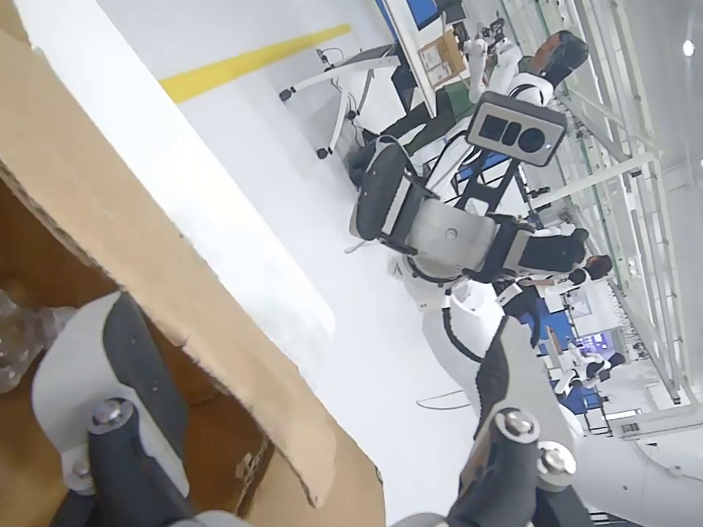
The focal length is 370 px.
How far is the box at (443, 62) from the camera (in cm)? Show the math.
True span ≈ 24.3 cm
Edges: (433, 41), (452, 79)
Span in pixels = √((452 - 433)² + (79 - 41)²) = 42 px
Depth = focal length · true span / span in pixels = 370 · 24.3 / 42 = 214.1 cm
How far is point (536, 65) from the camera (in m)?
2.31
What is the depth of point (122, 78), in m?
0.42
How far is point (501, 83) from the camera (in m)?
1.99
